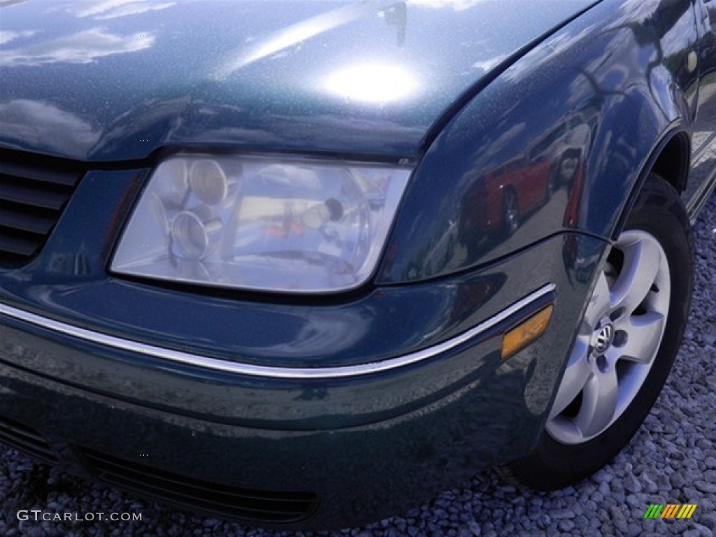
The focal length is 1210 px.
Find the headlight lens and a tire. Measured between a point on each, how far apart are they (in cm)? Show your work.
Headlight lens: at (261, 224), depth ≈ 179.0 cm
Tire: at (619, 344), depth ≈ 224.1 cm
Offset across the image ≈ 65.9 cm
Depth offset = 224.1 - 179.0 = 45.1 cm
Total distance = √(offset across the image² + depth offset²) = √(65.9² + 45.1²) = 79.9 cm
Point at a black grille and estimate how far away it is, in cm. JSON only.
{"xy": [204, 492], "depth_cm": 190.0}
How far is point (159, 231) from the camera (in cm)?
180.6
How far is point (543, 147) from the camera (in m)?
1.82
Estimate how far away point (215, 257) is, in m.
1.79
